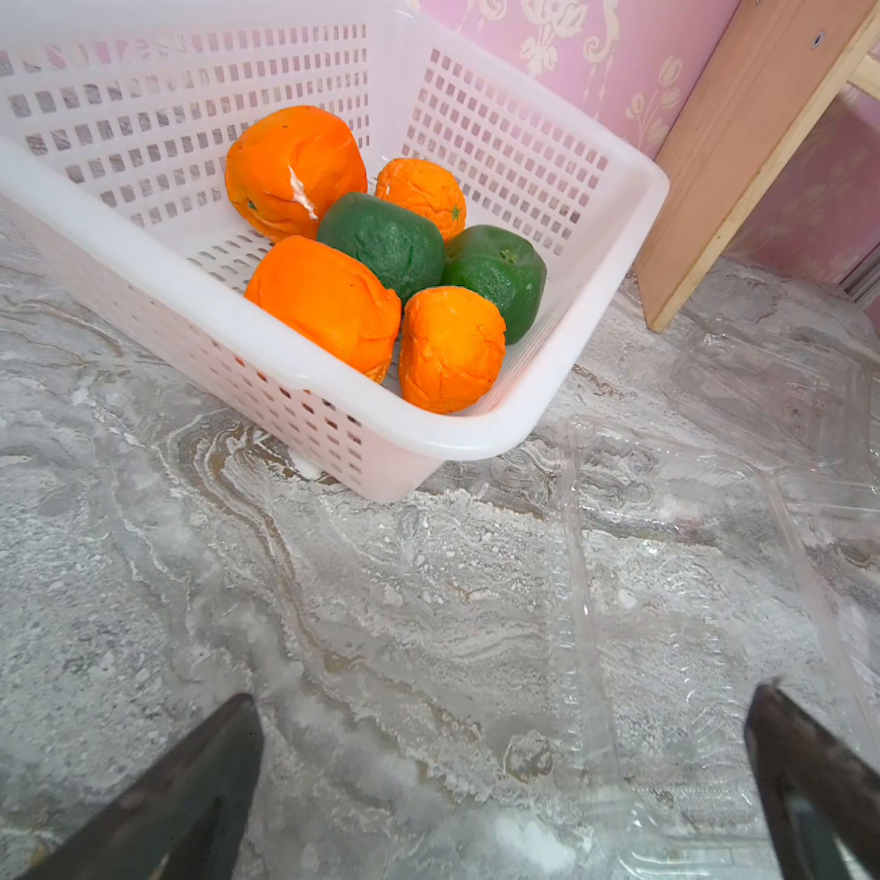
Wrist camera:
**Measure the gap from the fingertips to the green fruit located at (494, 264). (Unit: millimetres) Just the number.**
251

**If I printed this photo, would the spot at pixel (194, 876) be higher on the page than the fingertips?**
no

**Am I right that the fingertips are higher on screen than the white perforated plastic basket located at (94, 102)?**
no

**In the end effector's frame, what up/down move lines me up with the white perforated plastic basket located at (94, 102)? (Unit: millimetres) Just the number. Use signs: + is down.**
-113

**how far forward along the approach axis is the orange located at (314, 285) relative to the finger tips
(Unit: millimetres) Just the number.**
156

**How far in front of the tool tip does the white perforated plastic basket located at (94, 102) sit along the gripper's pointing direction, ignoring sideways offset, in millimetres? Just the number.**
209

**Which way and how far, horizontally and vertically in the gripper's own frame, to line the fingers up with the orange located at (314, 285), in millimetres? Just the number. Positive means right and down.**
[-83, -44]

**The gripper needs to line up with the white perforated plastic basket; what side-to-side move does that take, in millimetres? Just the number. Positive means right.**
-193

